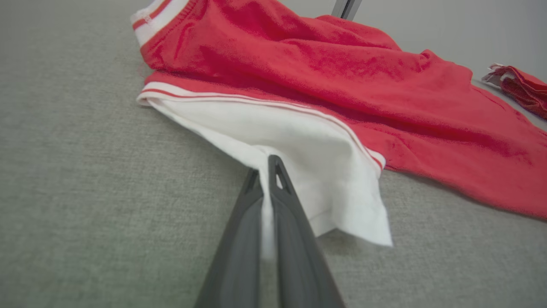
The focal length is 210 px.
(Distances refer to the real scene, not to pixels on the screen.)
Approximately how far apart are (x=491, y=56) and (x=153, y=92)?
95.9cm

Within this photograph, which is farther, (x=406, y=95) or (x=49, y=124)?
(x=406, y=95)

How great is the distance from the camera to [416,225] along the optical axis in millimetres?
122

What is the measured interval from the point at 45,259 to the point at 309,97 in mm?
163

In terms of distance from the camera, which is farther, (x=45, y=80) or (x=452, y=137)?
(x=452, y=137)

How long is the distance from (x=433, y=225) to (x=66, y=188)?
19.9 centimetres

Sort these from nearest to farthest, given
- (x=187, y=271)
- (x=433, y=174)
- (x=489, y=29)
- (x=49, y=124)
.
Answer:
1. (x=187, y=271)
2. (x=49, y=124)
3. (x=433, y=174)
4. (x=489, y=29)

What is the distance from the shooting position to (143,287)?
0.079 meters

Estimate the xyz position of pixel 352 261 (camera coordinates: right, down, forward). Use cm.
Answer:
(3.9, 5.6, 10.2)

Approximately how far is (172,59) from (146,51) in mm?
17

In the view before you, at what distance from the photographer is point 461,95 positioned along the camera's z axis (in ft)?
0.843

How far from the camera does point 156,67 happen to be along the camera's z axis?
0.480 ft

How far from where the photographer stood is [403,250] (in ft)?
0.365

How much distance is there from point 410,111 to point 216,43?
15.5 cm

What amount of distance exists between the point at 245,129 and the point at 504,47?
94.9cm

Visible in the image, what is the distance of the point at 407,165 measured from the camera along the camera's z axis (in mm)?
141

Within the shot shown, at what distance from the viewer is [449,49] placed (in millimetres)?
624

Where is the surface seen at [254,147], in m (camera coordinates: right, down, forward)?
(-0.010, -0.001, 0.108)

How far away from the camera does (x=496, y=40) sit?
0.599m

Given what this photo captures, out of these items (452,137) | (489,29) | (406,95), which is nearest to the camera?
(452,137)

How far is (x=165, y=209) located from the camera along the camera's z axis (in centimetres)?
9.7

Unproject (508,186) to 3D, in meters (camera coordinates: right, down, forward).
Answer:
(0.189, 0.030, 0.159)

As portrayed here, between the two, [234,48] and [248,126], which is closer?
[248,126]
